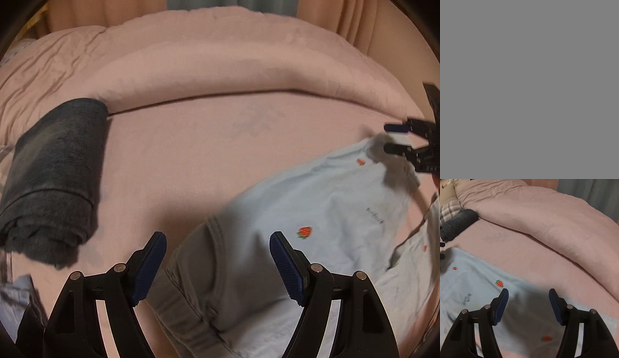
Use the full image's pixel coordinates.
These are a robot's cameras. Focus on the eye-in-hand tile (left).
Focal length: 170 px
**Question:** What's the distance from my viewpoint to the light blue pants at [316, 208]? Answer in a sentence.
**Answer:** In this image, the depth of the light blue pants at [316, 208] is roughly 17.2 cm.

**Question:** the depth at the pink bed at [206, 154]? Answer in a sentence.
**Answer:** Measured from the camera, the pink bed at [206, 154] is 21.8 cm away.

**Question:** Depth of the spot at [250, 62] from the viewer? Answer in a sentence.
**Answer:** The spot at [250, 62] sits 19.6 cm from the camera.

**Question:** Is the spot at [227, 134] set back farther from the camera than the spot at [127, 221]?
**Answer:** Yep

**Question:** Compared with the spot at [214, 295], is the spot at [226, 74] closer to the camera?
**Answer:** Nope

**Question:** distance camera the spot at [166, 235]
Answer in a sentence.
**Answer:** In this image, the depth of the spot at [166, 235] is roughly 17.4 cm.

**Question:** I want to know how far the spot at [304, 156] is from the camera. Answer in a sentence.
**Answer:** The spot at [304, 156] sits 21.4 cm from the camera.

